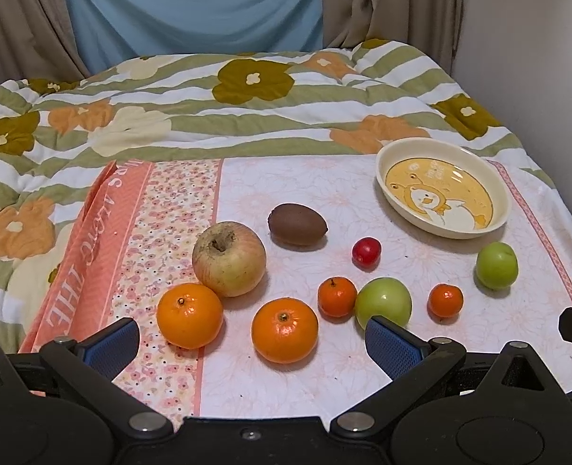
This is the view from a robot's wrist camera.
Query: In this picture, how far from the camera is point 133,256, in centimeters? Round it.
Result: about 39cm
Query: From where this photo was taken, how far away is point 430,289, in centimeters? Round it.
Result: about 36cm
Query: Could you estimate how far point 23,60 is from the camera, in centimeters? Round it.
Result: about 113cm
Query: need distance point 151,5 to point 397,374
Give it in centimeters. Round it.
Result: about 168cm
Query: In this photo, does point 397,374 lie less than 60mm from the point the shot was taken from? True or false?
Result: false
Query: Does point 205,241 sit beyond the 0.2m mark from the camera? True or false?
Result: true
